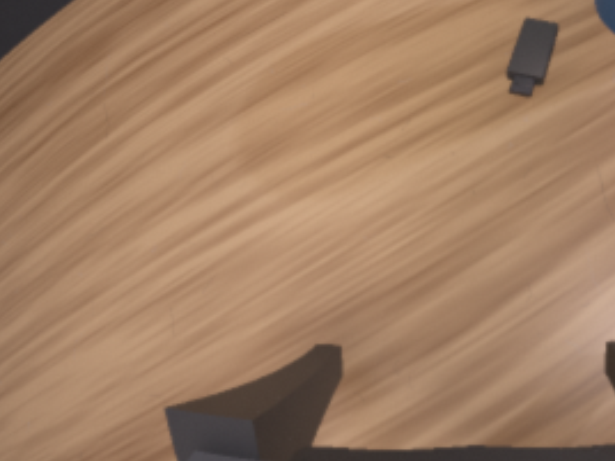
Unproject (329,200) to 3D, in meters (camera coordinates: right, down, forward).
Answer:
(0.007, -0.010, 0.170)

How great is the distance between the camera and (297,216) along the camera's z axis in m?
0.17

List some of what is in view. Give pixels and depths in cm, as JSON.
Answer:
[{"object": "plug", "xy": [531, 56], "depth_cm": 15.7}]

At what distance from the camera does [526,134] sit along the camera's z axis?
0.501ft

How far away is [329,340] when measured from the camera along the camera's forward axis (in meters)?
0.15

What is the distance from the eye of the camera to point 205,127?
20.5 centimetres

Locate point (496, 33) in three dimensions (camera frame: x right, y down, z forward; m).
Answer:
(0.068, -0.075, 0.173)

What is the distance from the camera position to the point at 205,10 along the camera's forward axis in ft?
0.79

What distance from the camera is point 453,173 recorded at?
157mm

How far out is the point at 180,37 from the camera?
237 mm

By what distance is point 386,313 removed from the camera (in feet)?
0.49
